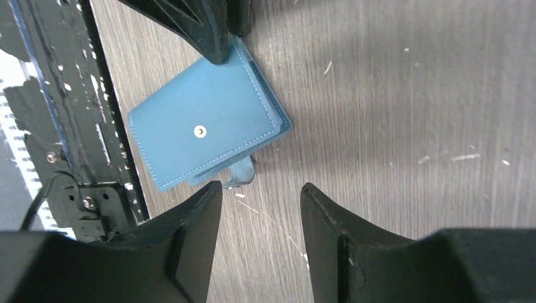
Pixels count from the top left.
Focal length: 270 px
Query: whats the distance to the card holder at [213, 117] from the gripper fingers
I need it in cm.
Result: 6.5
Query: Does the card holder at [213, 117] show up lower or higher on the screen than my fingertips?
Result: higher
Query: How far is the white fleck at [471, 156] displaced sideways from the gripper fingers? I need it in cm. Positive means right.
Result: 14.7
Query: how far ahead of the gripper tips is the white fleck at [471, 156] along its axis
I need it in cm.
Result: 3.7
